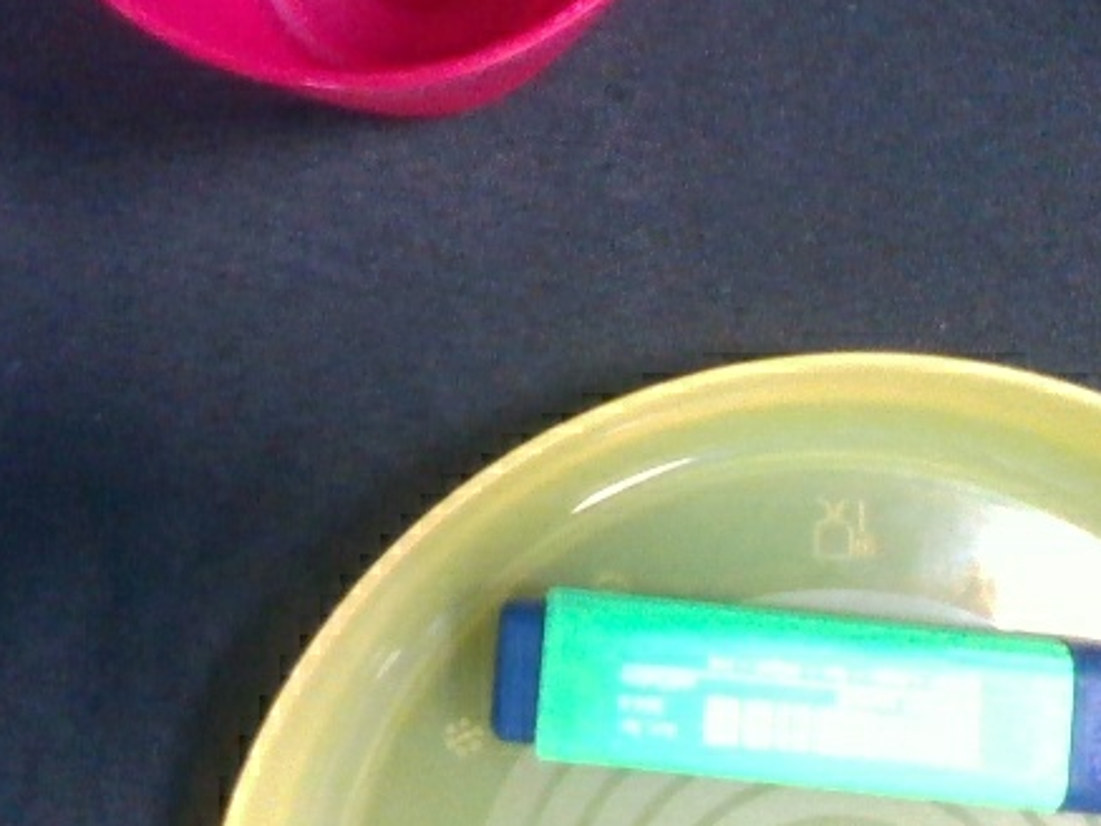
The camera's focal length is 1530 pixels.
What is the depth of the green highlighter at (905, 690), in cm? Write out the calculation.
Physical size ≈ 2.4 cm
Edge pixels: (894, 798), (913, 625)
Size in pixels = √((913 - 894)² + (798 - 625)²) = 174 px
Depth = focal length × physical size / size in pixels = 1530 × 2.4 / 174 = 21.1 cm
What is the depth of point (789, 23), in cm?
23.4
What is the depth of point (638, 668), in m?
0.218
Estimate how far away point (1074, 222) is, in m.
0.234
